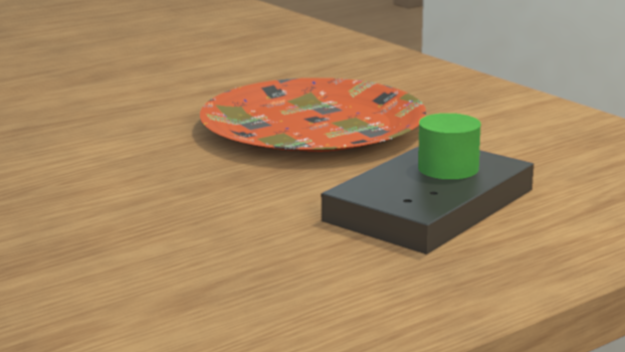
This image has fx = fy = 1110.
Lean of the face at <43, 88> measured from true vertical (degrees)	90
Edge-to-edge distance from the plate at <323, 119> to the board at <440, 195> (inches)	1.0
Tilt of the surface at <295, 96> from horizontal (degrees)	21
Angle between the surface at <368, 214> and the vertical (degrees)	0
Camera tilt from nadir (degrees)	68
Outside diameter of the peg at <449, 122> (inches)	1.2
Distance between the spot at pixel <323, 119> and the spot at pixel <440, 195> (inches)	6.5
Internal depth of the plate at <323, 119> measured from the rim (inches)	0.3
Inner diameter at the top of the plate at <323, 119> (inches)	5.2
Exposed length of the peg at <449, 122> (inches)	1.0
